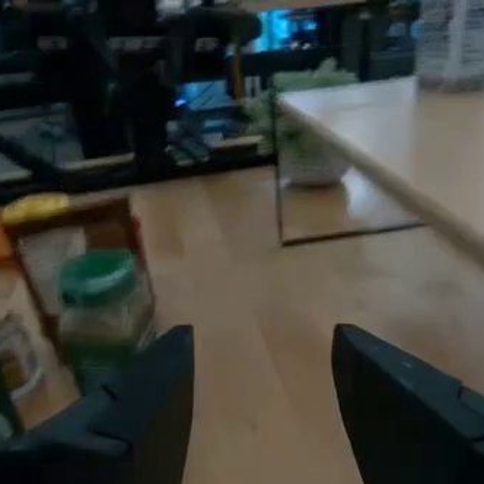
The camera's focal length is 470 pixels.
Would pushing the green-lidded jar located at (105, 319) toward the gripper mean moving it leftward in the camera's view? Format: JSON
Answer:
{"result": "no"}
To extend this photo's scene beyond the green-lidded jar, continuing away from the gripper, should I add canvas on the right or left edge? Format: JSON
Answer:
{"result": "left"}
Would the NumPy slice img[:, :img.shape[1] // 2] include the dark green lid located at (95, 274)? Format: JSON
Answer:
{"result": "yes"}
